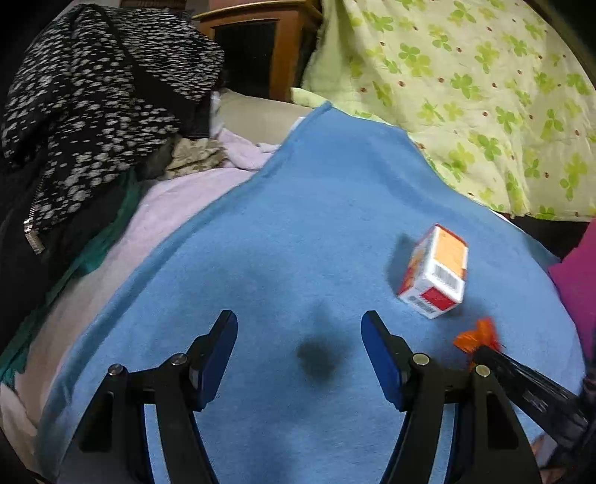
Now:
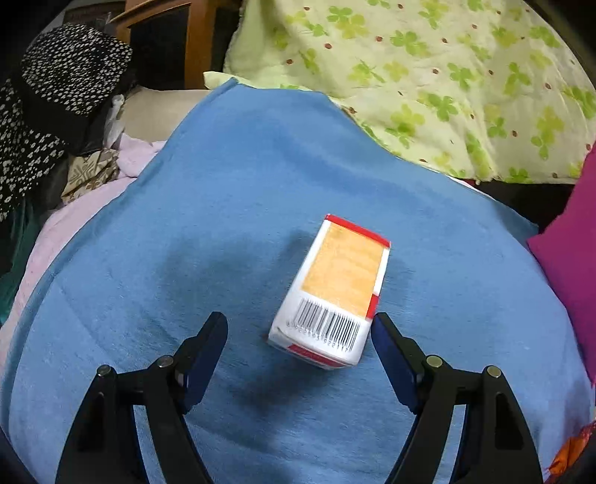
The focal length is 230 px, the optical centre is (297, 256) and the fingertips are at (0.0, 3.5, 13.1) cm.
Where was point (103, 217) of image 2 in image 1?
[239, 195]
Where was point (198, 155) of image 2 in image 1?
[308, 162]
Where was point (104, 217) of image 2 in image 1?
[240, 195]
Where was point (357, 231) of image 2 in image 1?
[452, 235]
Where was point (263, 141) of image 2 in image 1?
[359, 162]
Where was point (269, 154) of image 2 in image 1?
[365, 173]
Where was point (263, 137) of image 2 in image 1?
[359, 159]
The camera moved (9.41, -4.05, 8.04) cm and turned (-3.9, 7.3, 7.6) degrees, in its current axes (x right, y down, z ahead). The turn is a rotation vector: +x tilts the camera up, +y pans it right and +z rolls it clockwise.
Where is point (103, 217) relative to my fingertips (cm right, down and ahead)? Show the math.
Match in image 1: (239, 195)
Lens distortion: too large to triangulate
Depth ≈ 18.9 cm
Right of the camera ≈ -22.2 cm
Down from the camera ≈ -4.5 cm
From the fingertips = (right, down, depth) - fingertips = (-22.2, -4.5, 18.9) - (0.0, 3.5, 13.1) = (-22.2, -8.0, 5.8) cm
Would the fingertips close on that exact spot? no
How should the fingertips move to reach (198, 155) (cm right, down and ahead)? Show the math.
Match in image 1: (308, 162)
Lens distortion: too large to triangulate
Depth ≈ 27.1 cm
Right of the camera ≈ -13.6 cm
Down from the camera ≈ -13.9 cm
From the fingertips = (right, down, depth) - fingertips = (-13.6, -13.9, 27.1) - (0.0, 3.5, 13.1) = (-13.6, -17.4, 14.0) cm
Would the fingertips close on that exact spot? no
